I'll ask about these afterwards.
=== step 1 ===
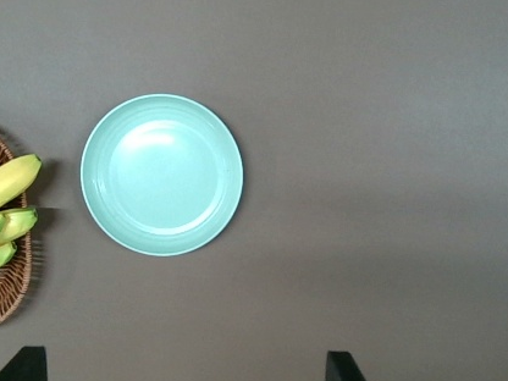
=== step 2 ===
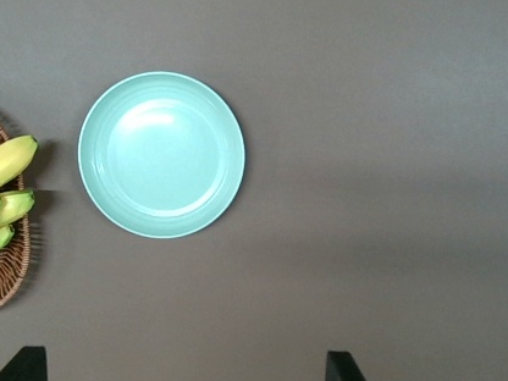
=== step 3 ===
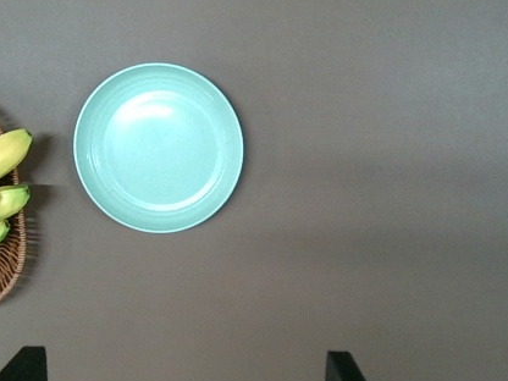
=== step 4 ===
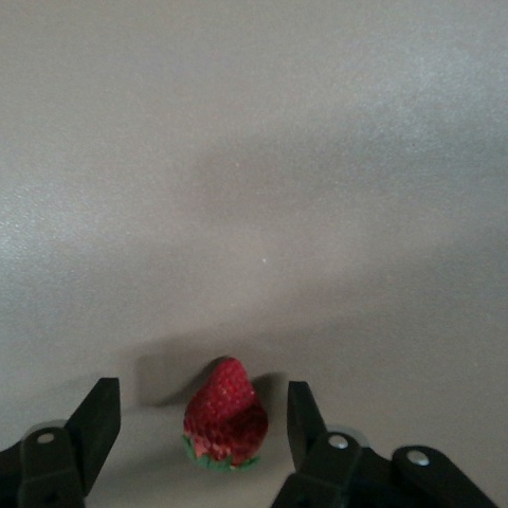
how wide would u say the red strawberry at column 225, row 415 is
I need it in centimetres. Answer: ~3.1 centimeters
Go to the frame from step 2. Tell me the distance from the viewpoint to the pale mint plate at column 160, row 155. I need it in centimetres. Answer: ~58.2 centimeters
